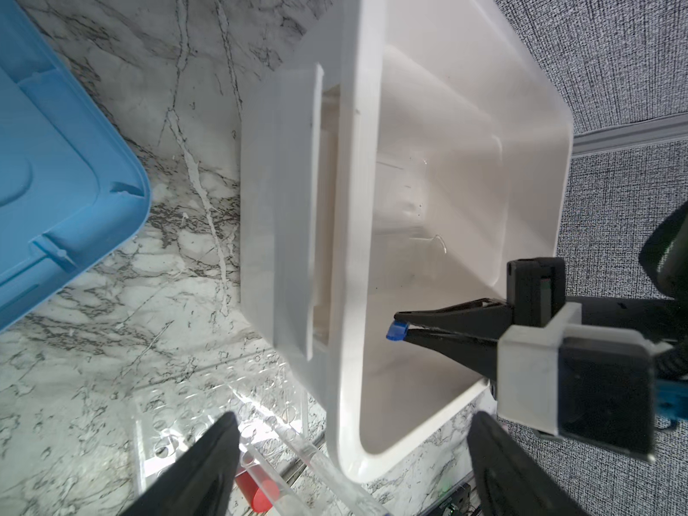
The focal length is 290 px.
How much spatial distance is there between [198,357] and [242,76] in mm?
229

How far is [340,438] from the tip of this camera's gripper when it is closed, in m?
0.03

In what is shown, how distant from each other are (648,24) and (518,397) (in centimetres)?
60.8

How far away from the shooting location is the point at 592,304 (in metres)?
0.18

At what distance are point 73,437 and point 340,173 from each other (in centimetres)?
24.0

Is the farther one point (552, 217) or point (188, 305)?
point (552, 217)

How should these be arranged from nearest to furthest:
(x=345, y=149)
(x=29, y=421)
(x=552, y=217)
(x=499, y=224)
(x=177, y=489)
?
(x=177, y=489) → (x=345, y=149) → (x=29, y=421) → (x=552, y=217) → (x=499, y=224)

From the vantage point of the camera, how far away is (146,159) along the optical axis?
0.21 meters

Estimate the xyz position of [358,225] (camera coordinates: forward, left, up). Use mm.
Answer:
(119, -6, 13)

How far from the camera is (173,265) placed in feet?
0.75

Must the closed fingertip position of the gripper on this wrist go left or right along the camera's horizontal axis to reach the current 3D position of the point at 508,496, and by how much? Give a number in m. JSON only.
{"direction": "right", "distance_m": 0.038}

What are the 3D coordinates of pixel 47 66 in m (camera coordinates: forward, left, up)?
(0.174, 0.171, 0.104)

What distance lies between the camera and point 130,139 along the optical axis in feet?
0.68

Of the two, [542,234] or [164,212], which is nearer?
[164,212]

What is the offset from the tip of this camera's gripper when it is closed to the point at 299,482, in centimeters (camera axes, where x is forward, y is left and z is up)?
(22.0, 5.1, -17.7)

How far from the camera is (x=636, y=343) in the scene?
0.326 feet

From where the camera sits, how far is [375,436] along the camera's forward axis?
0.15 m

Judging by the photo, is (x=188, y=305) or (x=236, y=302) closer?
(x=188, y=305)

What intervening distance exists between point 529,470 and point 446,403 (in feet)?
0.41

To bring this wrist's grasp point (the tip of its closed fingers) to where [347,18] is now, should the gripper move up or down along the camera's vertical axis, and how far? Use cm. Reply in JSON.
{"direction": "up", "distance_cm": 14.0}

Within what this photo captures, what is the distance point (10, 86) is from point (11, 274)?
9.8 cm

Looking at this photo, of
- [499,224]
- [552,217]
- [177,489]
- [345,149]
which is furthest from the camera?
[499,224]

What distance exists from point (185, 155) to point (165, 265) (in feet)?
0.27

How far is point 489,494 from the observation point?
0.08 meters

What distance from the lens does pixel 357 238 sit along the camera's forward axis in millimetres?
119

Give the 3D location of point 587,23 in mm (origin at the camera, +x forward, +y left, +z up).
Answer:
(429, -365, 329)

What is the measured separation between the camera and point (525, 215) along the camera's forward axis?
336mm
